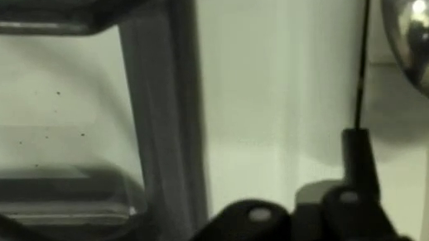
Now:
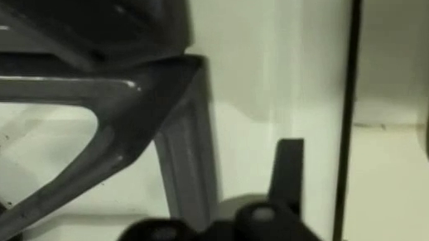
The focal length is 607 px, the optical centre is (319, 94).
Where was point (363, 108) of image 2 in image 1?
out of view
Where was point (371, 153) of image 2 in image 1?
out of view
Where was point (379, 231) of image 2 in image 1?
out of view
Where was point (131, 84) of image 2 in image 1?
out of view
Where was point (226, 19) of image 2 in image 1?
out of view
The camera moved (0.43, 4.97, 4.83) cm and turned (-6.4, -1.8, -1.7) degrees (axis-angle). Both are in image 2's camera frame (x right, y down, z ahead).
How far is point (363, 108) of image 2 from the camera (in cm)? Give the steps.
Same point in image 1: out of view, so can't triangulate
Depth by eye ≈ 18.6 cm
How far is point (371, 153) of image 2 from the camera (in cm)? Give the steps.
Same point in image 1: out of view, so can't triangulate
Depth by eye ≈ 19.9 cm
